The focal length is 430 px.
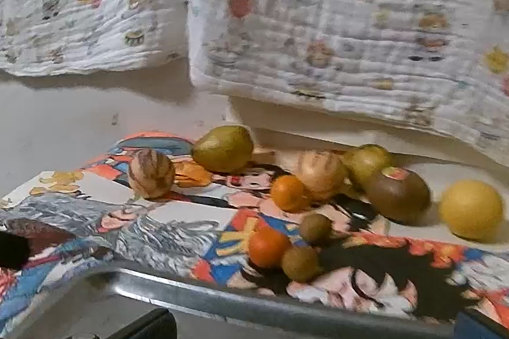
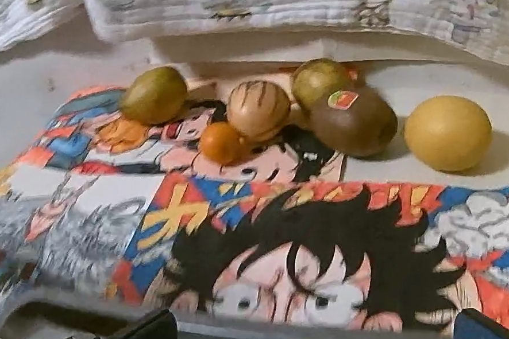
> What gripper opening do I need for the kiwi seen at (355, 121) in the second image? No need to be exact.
about 0.06m
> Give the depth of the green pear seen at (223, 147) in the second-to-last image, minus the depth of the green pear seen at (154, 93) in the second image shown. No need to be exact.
0.09m
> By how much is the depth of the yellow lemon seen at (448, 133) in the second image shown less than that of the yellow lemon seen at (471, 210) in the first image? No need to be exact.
0.09m
